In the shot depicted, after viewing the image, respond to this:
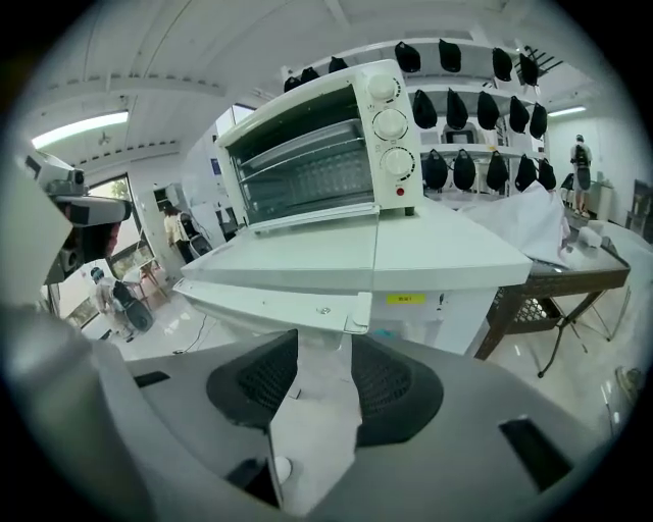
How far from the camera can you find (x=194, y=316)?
1.412 metres

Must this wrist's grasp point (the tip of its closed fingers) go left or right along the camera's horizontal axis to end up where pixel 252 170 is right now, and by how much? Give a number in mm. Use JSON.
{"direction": "left", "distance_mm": 186}

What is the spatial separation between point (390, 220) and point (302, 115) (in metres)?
0.273

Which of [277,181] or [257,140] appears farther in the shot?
[277,181]

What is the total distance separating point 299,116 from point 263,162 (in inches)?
5.55

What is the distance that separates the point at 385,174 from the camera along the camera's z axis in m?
0.226

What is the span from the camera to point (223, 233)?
11.291 feet

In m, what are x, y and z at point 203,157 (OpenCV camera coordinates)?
(-3.182, -2.664, 2.980)

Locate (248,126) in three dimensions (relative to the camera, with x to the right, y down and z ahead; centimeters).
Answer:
(-16.6, -28.6, 25.3)

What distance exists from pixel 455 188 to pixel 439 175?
0.268m

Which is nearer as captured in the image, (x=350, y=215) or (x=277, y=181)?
(x=350, y=215)

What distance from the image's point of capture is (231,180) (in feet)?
1.084

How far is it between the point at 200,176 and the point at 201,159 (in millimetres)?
525

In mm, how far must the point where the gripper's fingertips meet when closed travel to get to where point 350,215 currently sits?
214

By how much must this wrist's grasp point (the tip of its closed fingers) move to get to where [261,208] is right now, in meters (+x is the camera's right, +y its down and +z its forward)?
(-0.176, -0.199, 0.310)

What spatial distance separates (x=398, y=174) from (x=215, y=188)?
4706 millimetres

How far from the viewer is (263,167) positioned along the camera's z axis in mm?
356

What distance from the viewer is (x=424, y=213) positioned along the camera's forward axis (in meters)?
0.261

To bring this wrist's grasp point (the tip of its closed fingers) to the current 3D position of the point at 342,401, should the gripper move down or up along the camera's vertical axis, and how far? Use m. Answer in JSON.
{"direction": "down", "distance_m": 0.636}

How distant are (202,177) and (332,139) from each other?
451.2 cm

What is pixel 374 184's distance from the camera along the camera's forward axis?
0.797 ft

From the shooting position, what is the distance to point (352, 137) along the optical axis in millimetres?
261

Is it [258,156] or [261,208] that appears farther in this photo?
[261,208]

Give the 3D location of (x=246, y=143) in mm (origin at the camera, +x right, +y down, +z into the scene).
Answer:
(-190, -280, 297)

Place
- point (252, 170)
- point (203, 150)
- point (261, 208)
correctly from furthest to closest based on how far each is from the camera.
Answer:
point (203, 150), point (261, 208), point (252, 170)

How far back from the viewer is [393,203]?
24.5cm

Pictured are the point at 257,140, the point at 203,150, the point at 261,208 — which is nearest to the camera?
the point at 257,140
